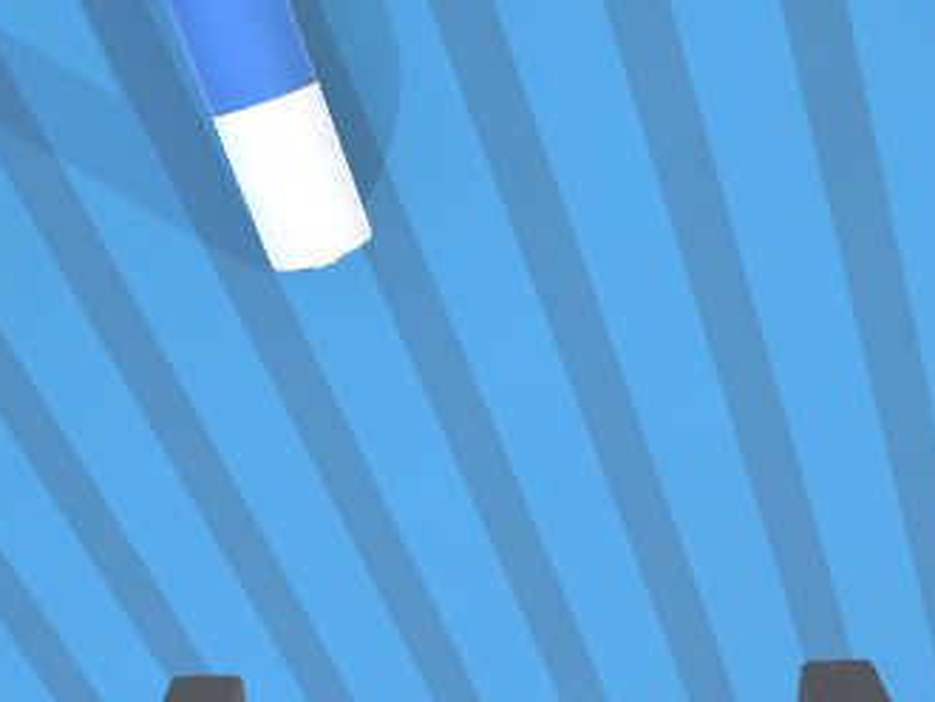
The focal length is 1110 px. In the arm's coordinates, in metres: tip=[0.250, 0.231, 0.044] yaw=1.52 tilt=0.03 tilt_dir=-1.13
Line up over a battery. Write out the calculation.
Battery: at (273, 128)
Going straight down, the gripper lands at: (525, 515)
Offset right in the image ≈ -0.030 m
Offset up in the image ≈ 0.063 m
Image right, in the arm's axes = (cos(yaw), sin(yaw)) = (cos(1.52), sin(1.52)) = (0.051, 0.999)
Image up, in the arm's axes = (-sin(yaw), cos(yaw)) = (-0.999, 0.051)
Move = offset right * image right + offset up * image up = -0.030 * (0.051, 0.999) + 0.063 * (-0.999, 0.051) = (-0.064, -0.027) m
Goal = tip + move = (0.250, 0.231) + (-0.064, -0.027) = (0.186, 0.204) m
Length of the move = sqrt((-0.064)^2 + (-0.027)^2) = 0.069 m
Lined up to begin with (within 0.02 m)? 0.069 >= 0.02, so no
